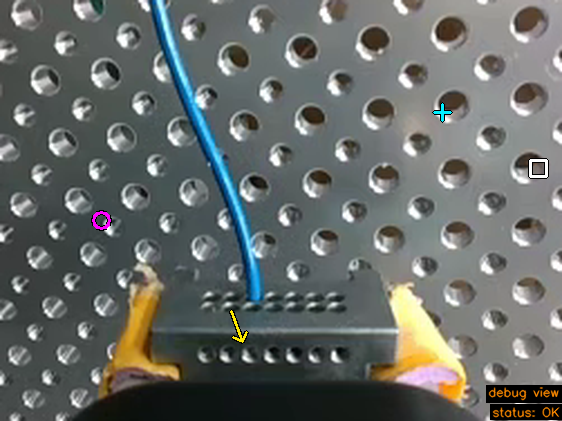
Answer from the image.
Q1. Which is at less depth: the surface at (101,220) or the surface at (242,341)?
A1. surface at (242,341)

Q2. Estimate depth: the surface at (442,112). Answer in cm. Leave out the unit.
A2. 19.6

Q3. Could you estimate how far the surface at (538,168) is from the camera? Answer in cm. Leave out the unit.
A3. 19.8

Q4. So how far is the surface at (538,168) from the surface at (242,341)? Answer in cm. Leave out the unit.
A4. 12.2

